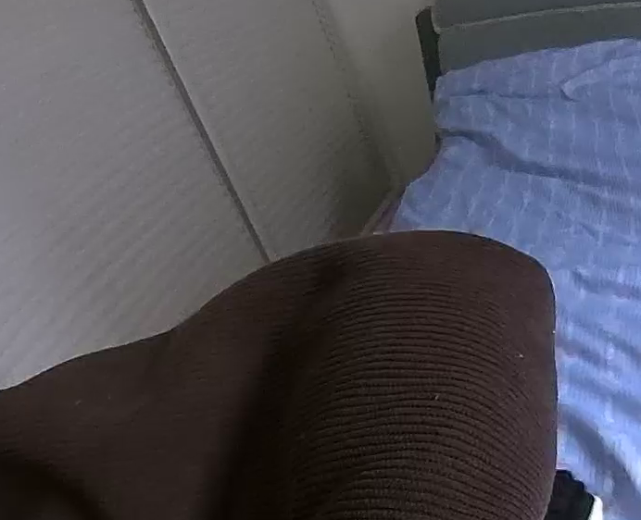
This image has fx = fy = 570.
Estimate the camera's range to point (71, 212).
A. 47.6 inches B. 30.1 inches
A
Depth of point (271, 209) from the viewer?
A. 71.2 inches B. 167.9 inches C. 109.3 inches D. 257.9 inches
A
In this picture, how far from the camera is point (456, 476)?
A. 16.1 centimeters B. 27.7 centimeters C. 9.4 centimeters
C
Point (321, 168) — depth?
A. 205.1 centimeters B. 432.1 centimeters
A
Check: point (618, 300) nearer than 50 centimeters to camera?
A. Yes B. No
B
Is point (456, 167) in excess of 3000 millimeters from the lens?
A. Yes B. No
B
